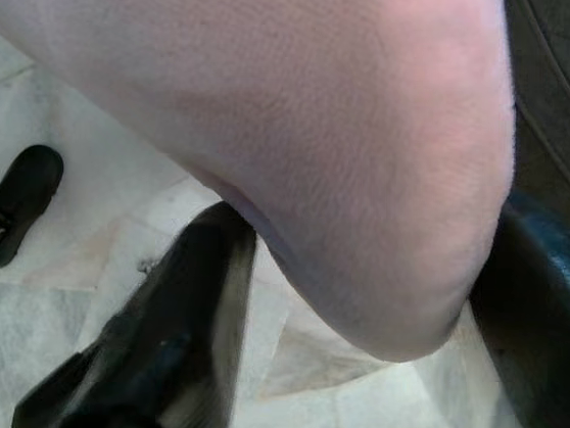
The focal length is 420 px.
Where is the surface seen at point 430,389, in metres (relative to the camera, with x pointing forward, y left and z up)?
(0.752, -0.264, -0.318)

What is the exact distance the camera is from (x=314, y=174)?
2.28 inches

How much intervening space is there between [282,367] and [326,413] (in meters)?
0.119

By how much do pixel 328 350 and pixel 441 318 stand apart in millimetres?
668

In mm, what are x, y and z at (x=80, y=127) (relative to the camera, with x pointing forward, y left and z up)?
(598, 305, 130)

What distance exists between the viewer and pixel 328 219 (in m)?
0.061

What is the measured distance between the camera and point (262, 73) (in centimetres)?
5.3

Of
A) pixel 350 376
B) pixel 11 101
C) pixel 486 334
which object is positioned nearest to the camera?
pixel 486 334

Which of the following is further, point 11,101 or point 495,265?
point 11,101

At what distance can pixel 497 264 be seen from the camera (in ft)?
0.222

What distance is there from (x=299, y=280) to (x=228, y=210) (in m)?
0.018

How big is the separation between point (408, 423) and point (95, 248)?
0.613 meters

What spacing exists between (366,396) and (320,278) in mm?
737

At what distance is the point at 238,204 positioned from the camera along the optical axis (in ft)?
0.227

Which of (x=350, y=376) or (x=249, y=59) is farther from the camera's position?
(x=350, y=376)

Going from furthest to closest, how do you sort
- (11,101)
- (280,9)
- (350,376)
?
1. (350,376)
2. (11,101)
3. (280,9)

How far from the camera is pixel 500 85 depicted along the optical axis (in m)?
0.059

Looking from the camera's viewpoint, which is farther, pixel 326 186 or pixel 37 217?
pixel 37 217

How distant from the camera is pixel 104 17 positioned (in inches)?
2.15

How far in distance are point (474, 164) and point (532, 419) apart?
0.042 meters

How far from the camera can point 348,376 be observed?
0.715 m

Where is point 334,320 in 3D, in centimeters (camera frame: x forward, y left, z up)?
(7.6, -0.9, -1.9)

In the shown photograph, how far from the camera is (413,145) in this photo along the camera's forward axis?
5.5cm
